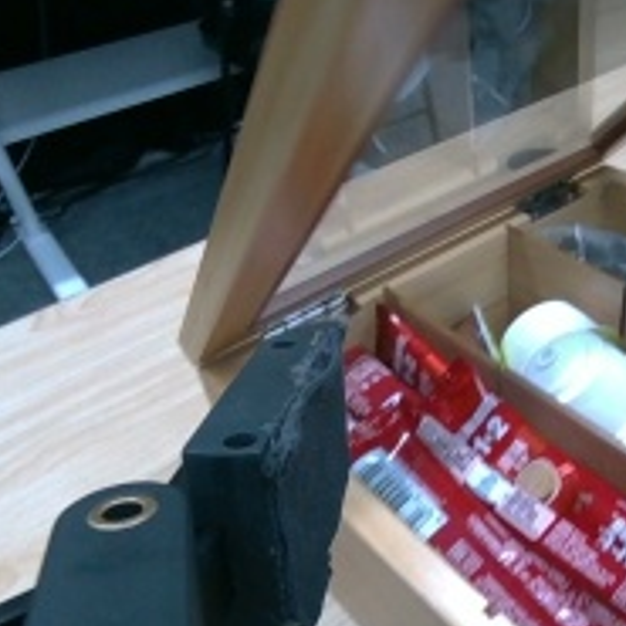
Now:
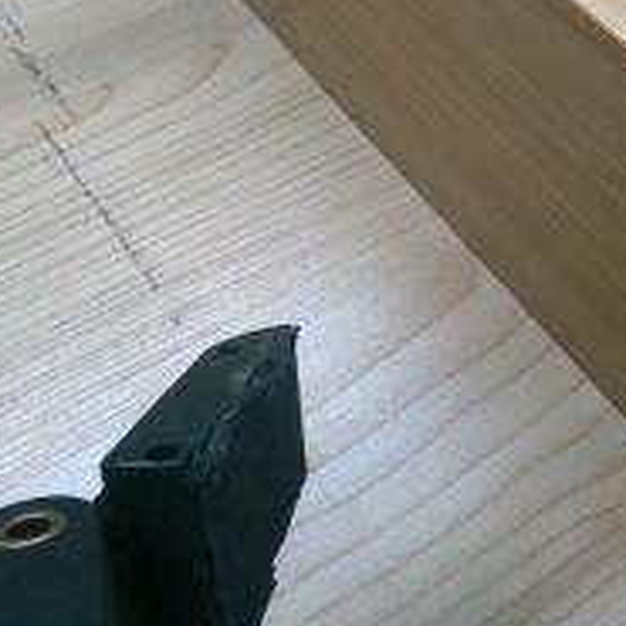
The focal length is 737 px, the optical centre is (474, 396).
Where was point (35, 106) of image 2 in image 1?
hidden
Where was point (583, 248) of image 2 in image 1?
out of view
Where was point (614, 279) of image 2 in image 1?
out of view
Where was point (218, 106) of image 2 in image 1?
hidden
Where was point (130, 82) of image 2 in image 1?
hidden
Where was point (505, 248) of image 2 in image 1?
out of view
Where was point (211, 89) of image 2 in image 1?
hidden
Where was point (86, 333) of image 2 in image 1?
out of view
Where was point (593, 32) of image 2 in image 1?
[444, 622]
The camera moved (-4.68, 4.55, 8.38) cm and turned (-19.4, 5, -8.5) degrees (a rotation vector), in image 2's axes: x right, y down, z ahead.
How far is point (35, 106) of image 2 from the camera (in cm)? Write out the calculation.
Same point in image 1: hidden, so can't triangulate
Depth by eye ≈ 18.8 cm
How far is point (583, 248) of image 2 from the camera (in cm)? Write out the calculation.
Same point in image 1: out of view, so can't triangulate
Depth by eye ≈ 14.2 cm
